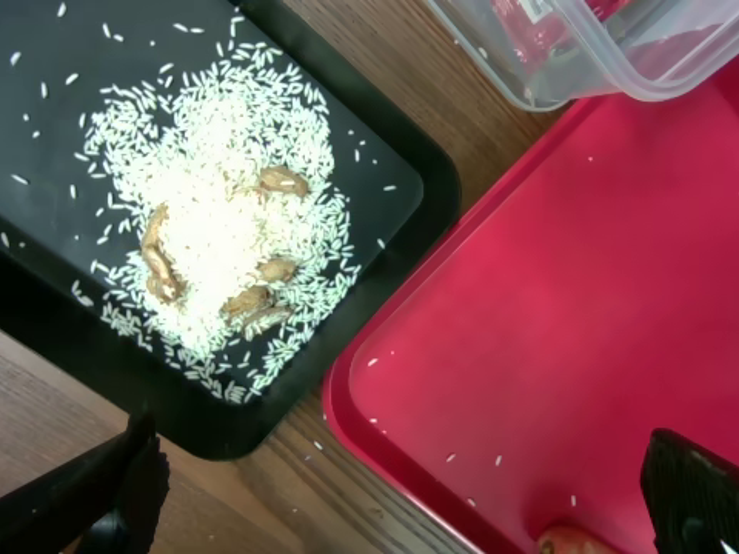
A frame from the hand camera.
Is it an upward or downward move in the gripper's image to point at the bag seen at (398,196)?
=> No bag in view, so I can't say.
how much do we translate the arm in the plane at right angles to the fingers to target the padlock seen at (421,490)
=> I can't spot any padlock.
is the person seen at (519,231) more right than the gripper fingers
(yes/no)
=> I can't see the person here.
Give the pixel coordinates of the black tray.
=> (3,139)
